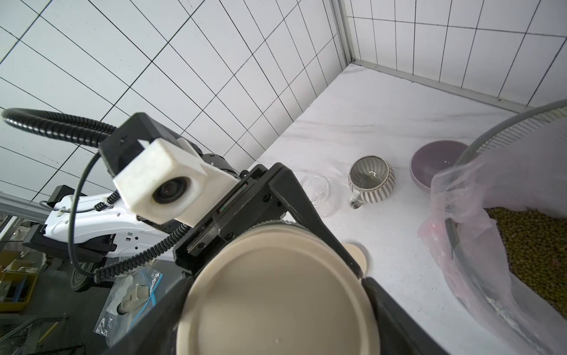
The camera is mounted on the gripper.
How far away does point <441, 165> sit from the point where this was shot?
44.7 centimeters.
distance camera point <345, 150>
61.3 centimeters.
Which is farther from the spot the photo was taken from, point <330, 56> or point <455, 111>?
Point <330, 56>.
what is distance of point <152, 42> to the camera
48.7 centimeters.
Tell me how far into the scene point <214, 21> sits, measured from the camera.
52.6 centimeters.
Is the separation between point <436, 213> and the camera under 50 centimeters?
Yes.
